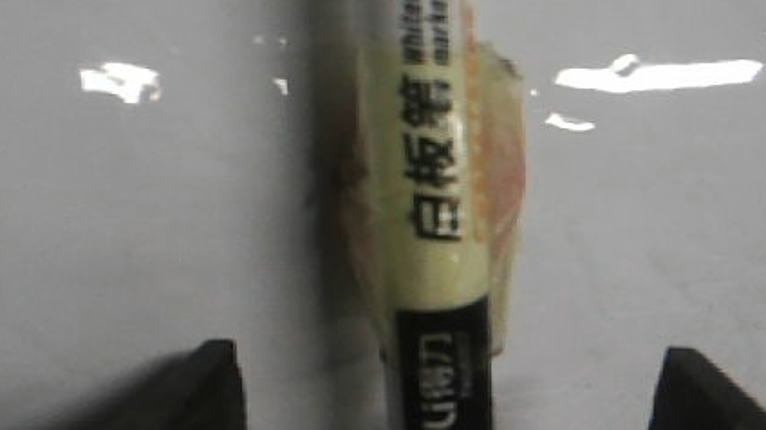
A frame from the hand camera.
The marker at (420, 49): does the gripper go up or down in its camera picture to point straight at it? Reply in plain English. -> To line up on the marker at (420, 49), the camera view shows the gripper should go up.
